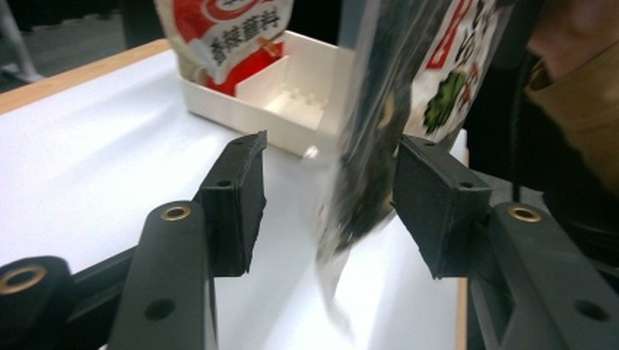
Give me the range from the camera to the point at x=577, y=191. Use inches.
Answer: about 14.1 in
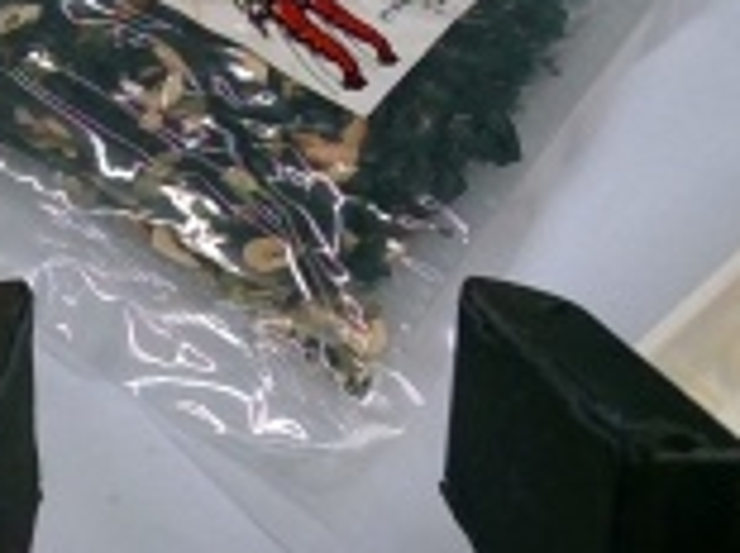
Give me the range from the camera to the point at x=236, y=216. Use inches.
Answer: about 9.0 in
